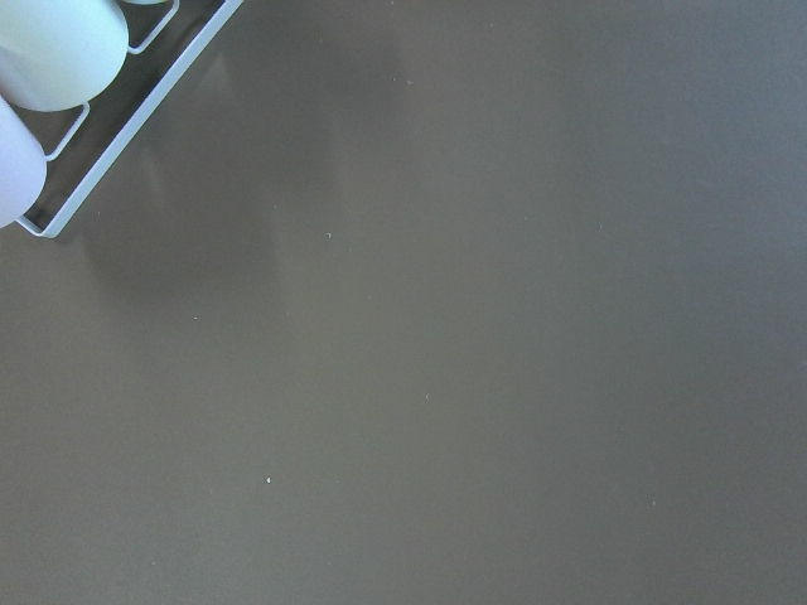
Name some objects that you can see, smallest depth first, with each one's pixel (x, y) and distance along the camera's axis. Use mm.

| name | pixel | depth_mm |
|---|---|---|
| white cup | [56, 54] | 268 |
| white cup | [23, 164] | 289 |
| white metal rack | [48, 227] | 373 |

